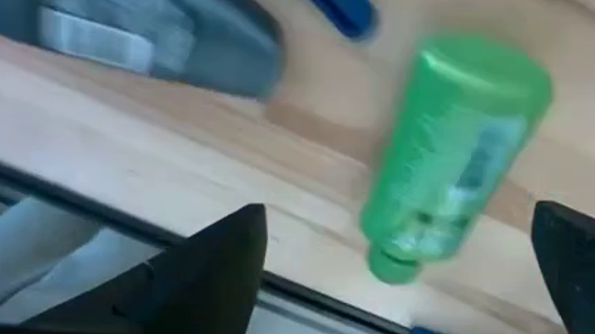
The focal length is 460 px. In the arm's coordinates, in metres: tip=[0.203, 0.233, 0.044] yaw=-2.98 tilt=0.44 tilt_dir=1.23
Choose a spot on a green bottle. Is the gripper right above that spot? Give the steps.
Green bottle: pixel (454, 150)
Spot straight below the gripper: (430, 139)
Error right in the picture ≈ 0.007 m
Error up in the picture ≈ -0.002 m
Picture right, in the arm's axes = (cos(yaw), sin(yaw)) = (cos(-2.98), sin(-2.98)) = (-0.987, -0.161)
Picture up, in the arm's axes = (-sin(yaw), cos(yaw)) = (0.161, -0.987)
Move = error right · picture right + error up · picture up = 0.007 · (-0.987, -0.161) + (-0.002) · (0.161, -0.987) = (-0.007, 0.001) m
Goal = tip + move = (0.203, 0.233) + (-0.007, 0.001) = (0.196, 0.234) m
Length of the move = √((-0.007)² + 0.001²) = 0.007 m
Lined up (within 0.02 m)? 0.007 < 0.02, so yes
